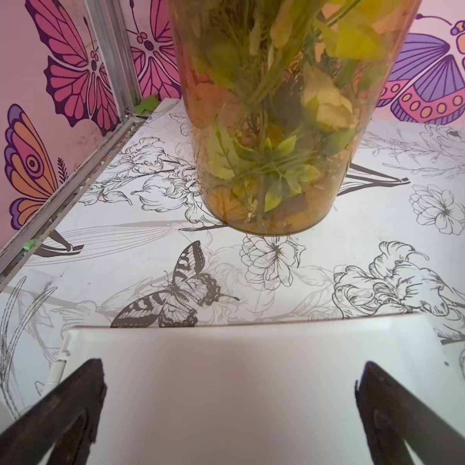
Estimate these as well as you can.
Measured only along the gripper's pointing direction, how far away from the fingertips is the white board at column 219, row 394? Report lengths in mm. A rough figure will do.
36 mm
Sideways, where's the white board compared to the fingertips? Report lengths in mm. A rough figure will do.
Left 7 mm
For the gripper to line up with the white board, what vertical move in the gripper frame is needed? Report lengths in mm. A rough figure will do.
Down 68 mm
